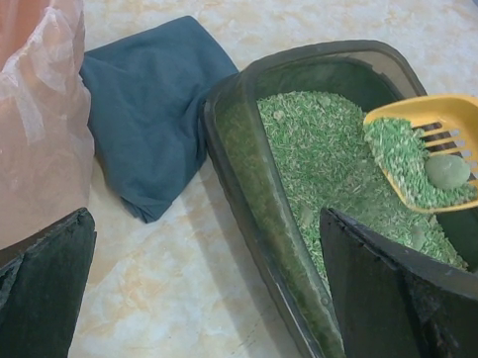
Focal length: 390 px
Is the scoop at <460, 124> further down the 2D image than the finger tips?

No.

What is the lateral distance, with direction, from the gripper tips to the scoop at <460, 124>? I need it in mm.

Roughly 224 mm to the right for the scoop at <460, 124>.

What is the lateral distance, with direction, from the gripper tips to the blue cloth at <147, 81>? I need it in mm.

Roughly 65 mm to the left for the blue cloth at <147, 81>.

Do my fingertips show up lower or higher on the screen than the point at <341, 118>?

In the image, the fingertips appear lower than the point at <341, 118>.

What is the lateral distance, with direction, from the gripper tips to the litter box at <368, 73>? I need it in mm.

Roughly 185 mm to the right for the litter box at <368, 73>.

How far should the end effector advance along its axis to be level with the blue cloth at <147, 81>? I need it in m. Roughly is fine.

About 0.26 m, forward only.

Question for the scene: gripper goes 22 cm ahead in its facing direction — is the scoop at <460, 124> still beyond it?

no

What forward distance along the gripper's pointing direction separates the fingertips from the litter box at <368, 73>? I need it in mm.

Something like 291 mm.

